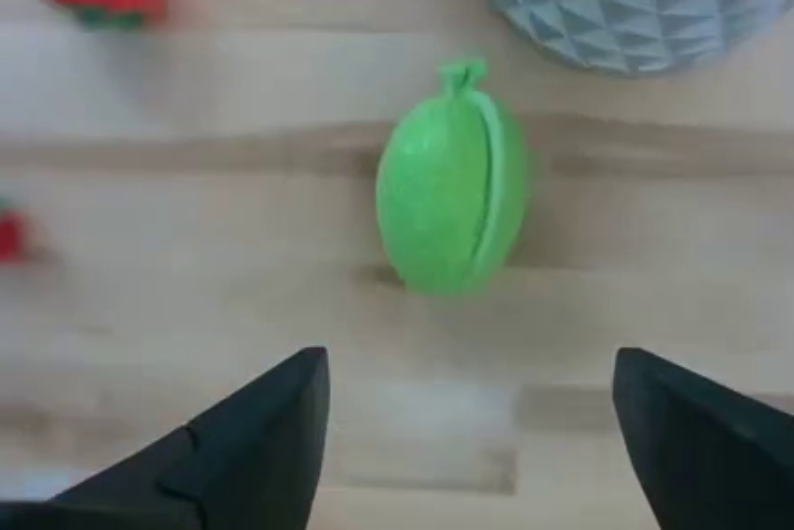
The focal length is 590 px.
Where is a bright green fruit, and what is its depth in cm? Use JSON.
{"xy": [453, 200], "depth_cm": 18.4}
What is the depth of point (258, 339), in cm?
23.8
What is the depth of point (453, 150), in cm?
18.3
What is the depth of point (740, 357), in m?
0.229
